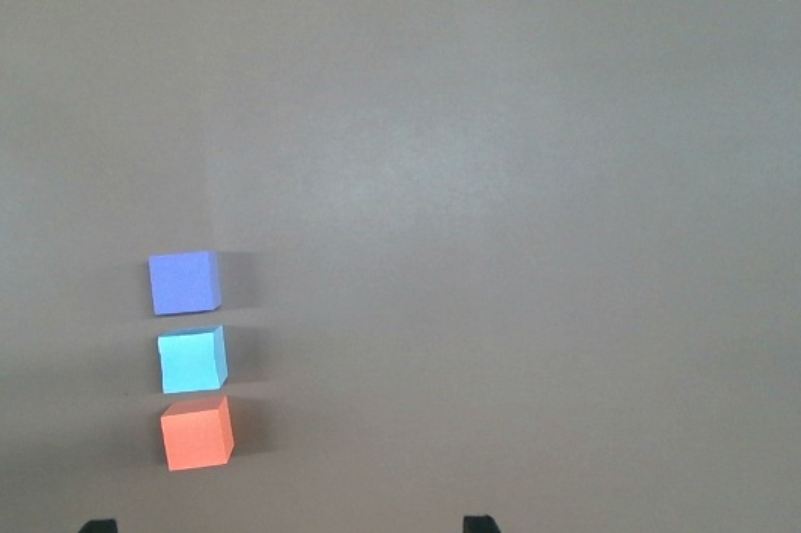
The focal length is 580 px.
**Question:** In which direction, right or left, would the blue block at (184, 279) travel across the frame if it were brought toward the middle?
**Answer:** Right.

**Question:** If the frame stays fixed, which way must the picture move to put the orange block at (197, 429) in the centre, left or right?
**Answer:** Right.

